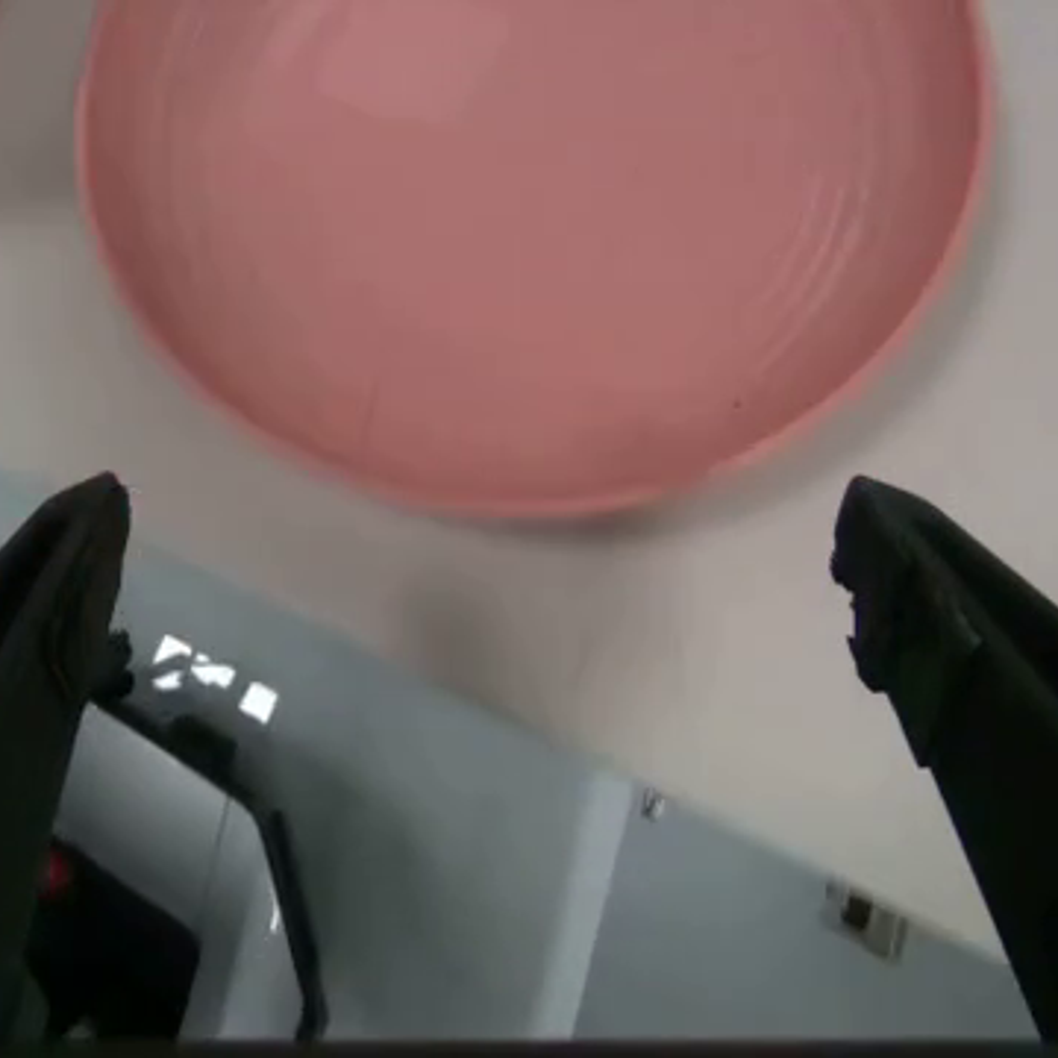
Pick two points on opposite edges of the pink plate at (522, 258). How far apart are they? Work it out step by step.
True size ~ 15.2 cm
Edges: (107, 258), (944, 258)
Size in pixels = 944 - 107 = 837 px
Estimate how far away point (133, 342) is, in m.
0.201
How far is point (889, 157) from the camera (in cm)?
17.4
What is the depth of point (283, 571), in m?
0.191
